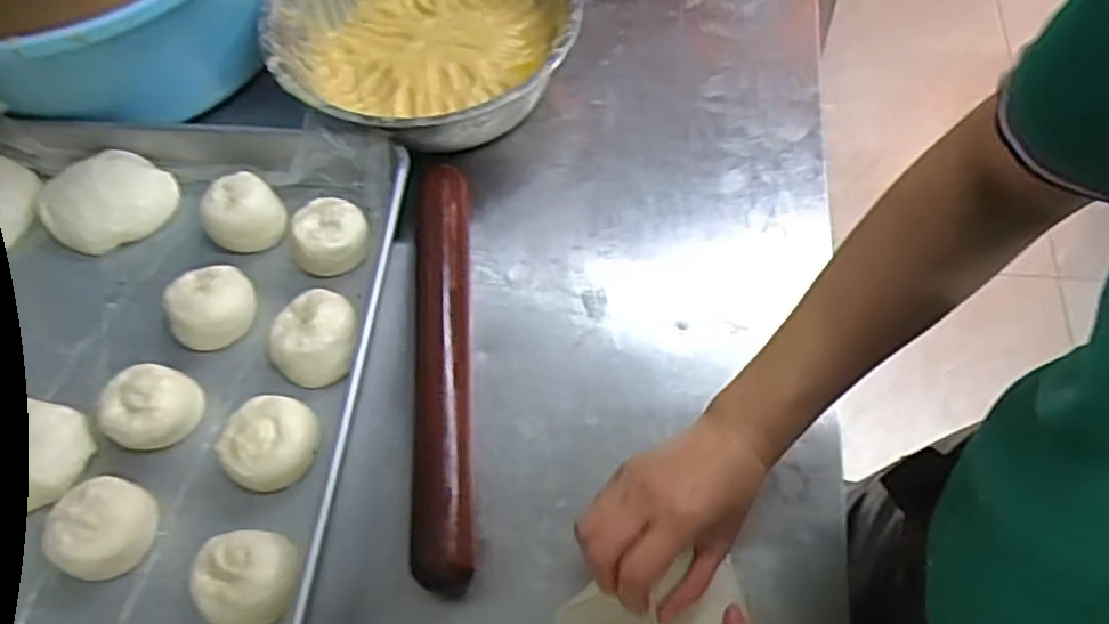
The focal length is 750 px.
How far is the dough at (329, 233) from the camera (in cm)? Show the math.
Edge pixels: (328, 197), (328, 278)
Actual span: about 6.1 cm
Span in pixels = 278 - 197 = 81 px
Depth = focal length * actual span / span in pixels = 750 * 6.1 / 81 = 56.5 cm
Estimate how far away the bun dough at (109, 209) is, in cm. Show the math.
Edge pixels: (38, 202), (180, 202)
Actual span: about 11.3 cm
Span in pixels = 180 - 38 = 142 px
Depth = focal length * actual span / span in pixels = 750 * 11.3 / 142 = 59.7 cm
